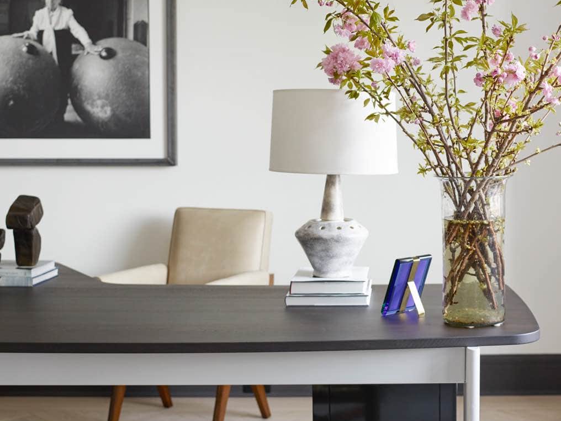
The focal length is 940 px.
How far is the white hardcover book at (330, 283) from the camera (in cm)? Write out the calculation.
Endpoints: (290, 284), (370, 280)
Actual size ≈ 24.7 cm
Size in the image = sqrt((370 - 290)^2 + (284 - 280)^2) = 80 px
Depth = focal length * actual size / size in the image = 940 * 24.7 / 80 = 290.2 cm
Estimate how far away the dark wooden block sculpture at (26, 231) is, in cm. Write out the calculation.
Endpoints: (26, 195), (20, 267)
Actual size ≈ 25.4 cm
Size in the image = sqrt((26 - 20)^2 + (267 - 195)^2) = 72 px
Depth = focal length * actual size / size in the image = 940 * 25.4 / 72 = 331.6 cm
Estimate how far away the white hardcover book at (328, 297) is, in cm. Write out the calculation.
Endpoints: (285, 304), (372, 292)
Actual size ≈ 26.8 cm
Size in the image = sqrt((372 - 285)^2 + (304 - 292)^2) = 88 px
Depth = focal length * actual size / size in the image = 940 * 26.8 / 88 = 286.3 cm
